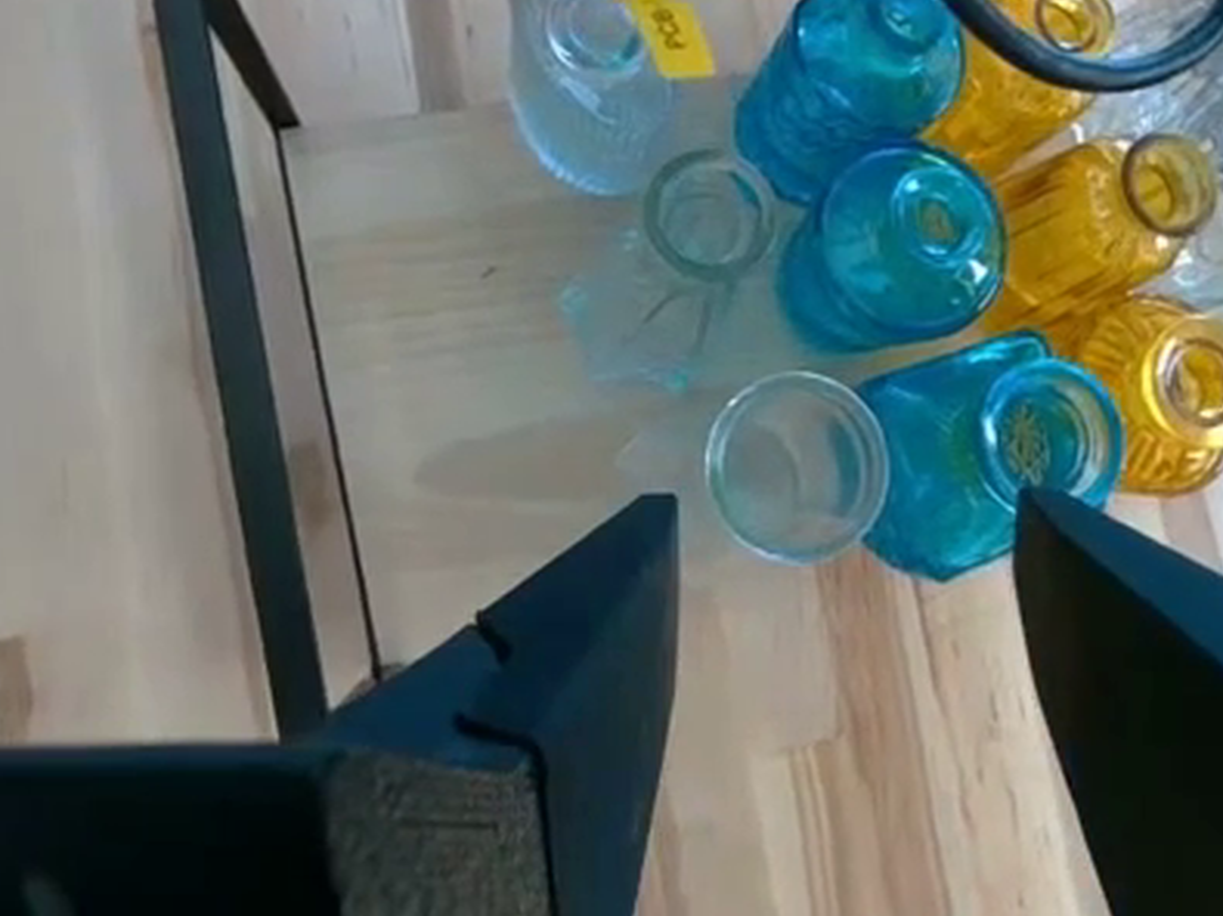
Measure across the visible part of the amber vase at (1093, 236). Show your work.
True span ≈ 5.4 cm
Endpoints: (1066, 153), (1115, 300)
Apparent span = sqrt((1115 - 1066)^2 + (300 - 153)^2) = 155 px
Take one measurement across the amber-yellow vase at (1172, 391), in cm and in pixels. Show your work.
True span ≈ 6.7 cm
Endpoints: (1128, 299), (1214, 477)
Apparent span = sqrt((1214 - 1128)^2 + (477 - 299)^2) = 198 px
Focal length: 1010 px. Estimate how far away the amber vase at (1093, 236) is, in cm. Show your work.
Distance = focal length * true span / apparent span = 1010 * 5.4 / 155 = 35.2 cm
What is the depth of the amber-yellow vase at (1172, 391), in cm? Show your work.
Distance = focal length * true span / apparent span = 1010 * 6.7 / 198 = 34.2 cm
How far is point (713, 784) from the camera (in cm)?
41.1
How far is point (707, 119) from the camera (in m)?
0.41
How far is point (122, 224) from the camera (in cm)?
38.7
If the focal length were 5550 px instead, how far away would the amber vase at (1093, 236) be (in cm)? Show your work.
Distance = focal length * true span / apparent span = 5550 * 5.4 / 155 = 193.4 cm
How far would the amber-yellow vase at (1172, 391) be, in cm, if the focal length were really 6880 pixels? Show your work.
Distance = focal length * true span / apparent span = 6880 * 6.7 / 198 = 232.8 cm
